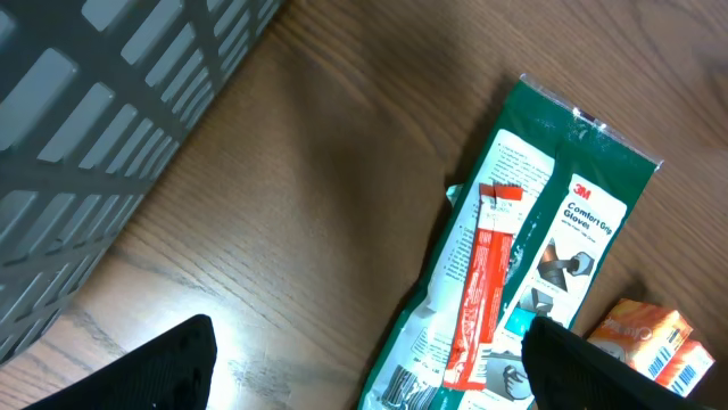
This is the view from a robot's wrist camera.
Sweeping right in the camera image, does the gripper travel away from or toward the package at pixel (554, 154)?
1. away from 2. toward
2.
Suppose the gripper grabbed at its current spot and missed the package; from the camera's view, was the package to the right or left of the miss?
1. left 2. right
2.
